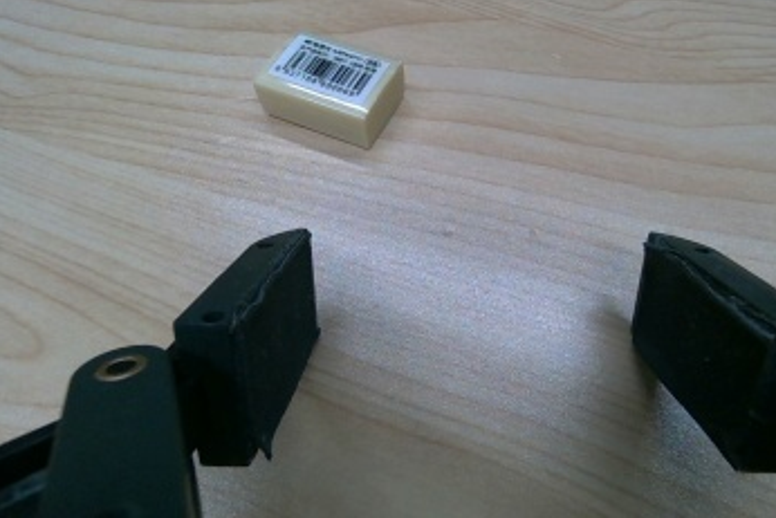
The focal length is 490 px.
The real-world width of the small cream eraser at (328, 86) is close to 2.3 centimeters.
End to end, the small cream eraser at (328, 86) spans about 3.4 centimeters.
